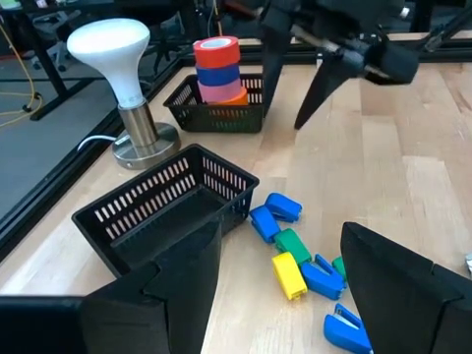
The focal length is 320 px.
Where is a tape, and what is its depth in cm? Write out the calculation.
Location: (215, 50)
Endpoints: (195, 56), (238, 49)
Size in the image = sqrt((238 - 195)**2 + (56 - 49)**2) = 44 px
Real size ~ 6.0 cm
Distance from the camera = focal length * real size / size in the image = 320 * 6.0 / 44 = 43.6 cm
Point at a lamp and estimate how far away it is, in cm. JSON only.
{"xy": [106, 43], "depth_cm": 35.9}
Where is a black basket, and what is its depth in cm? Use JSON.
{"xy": [201, 117], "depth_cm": 48.4}
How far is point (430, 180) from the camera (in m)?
0.37
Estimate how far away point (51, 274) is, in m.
0.33
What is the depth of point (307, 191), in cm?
38.4
